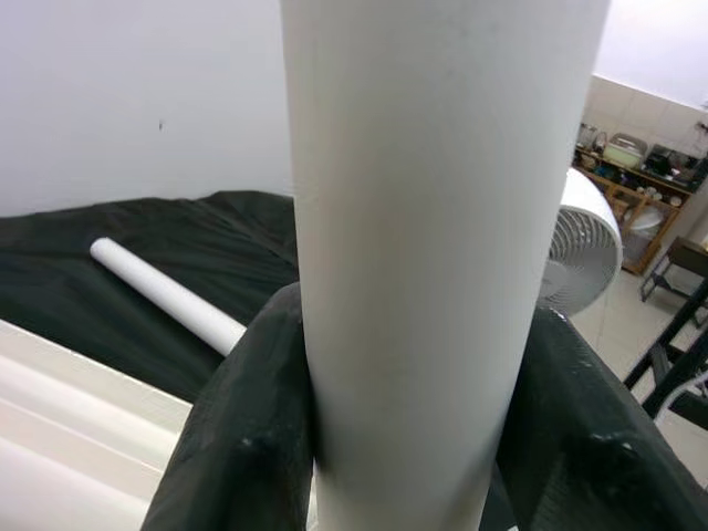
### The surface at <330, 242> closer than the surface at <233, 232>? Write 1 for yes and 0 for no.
1

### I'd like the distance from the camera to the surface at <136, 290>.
Roughly 497mm

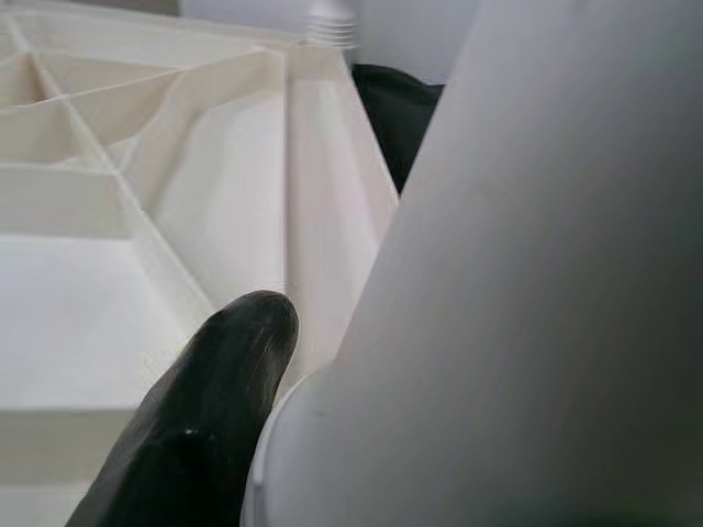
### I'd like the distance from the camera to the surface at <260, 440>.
Roughly 70mm

